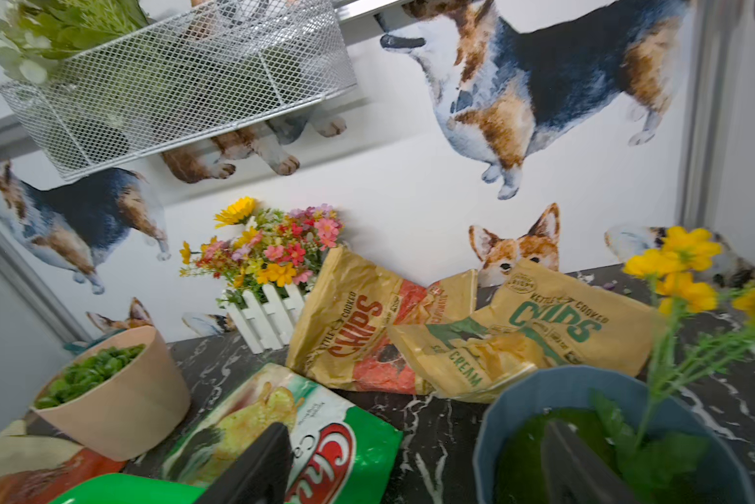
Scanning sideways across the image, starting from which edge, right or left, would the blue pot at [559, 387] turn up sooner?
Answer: right
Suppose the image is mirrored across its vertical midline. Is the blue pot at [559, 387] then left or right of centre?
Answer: left
